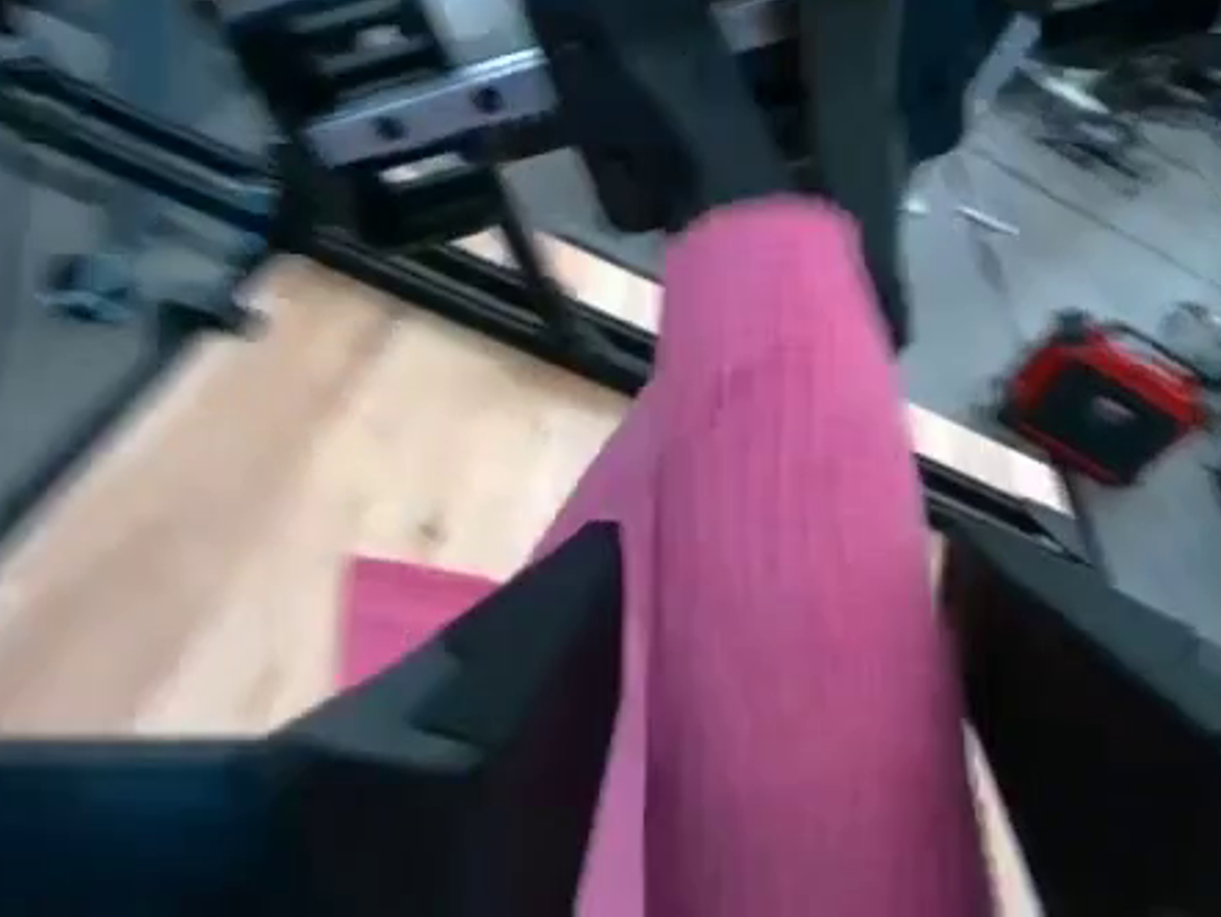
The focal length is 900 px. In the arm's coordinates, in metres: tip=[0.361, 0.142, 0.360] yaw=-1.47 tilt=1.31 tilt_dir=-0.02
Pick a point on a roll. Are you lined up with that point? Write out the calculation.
Roll: pixel (777, 421)
Going straight down, the gripper lands at: (792, 566)
Gap right in the picture ≈ -0.012 m
Gap up in the picture ≈ -0.002 m
Picture right, in the arm's axes = (cos(yaw), sin(yaw)) = (cos(-1.47), sin(-1.47)) = (0.101, -0.995)
Picture up, in the arm's axes = (-sin(yaw), cos(yaw)) = (0.995, 0.101)
Move = gap right × picture right + gap up × picture up = -0.012 × (0.101, -0.995) + (-0.002) × (0.995, 0.101) = (-0.003, 0.012) m
Target = tip + move = (0.361, 0.142) + (-0.003, 0.012) = (0.358, 0.154) m
Distance to move = √((-0.003)² + 0.012²) = 0.012 m
Lined up (within 0.02 m)? 0.012 < 0.02, so yes
